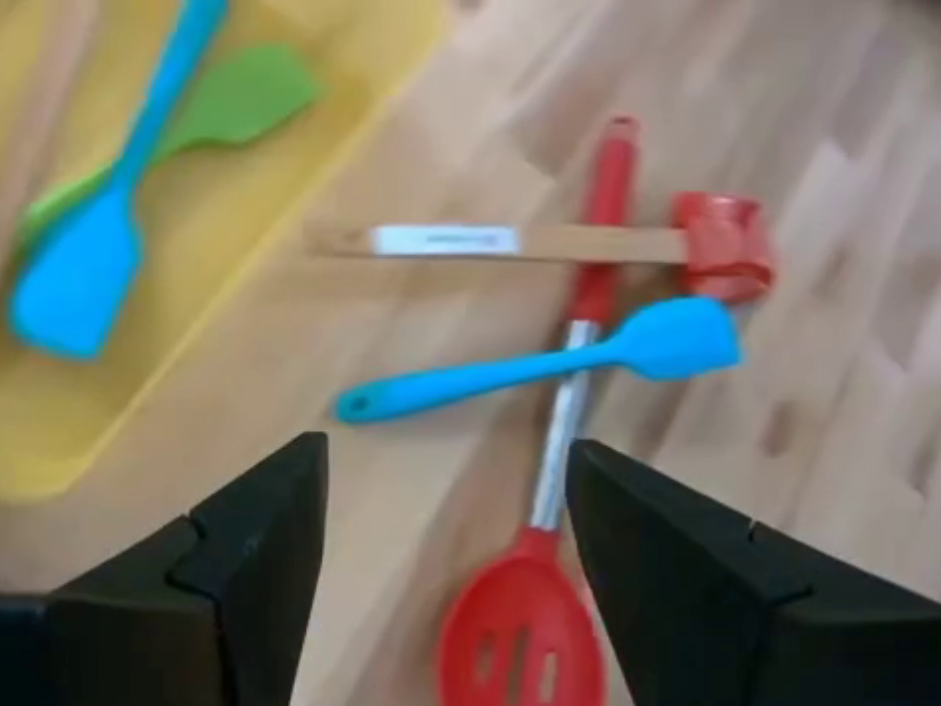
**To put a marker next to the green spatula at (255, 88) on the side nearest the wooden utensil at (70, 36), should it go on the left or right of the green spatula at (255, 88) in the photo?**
left

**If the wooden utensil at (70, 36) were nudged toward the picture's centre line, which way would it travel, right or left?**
right

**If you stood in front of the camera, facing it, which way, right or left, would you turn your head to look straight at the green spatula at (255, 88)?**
right

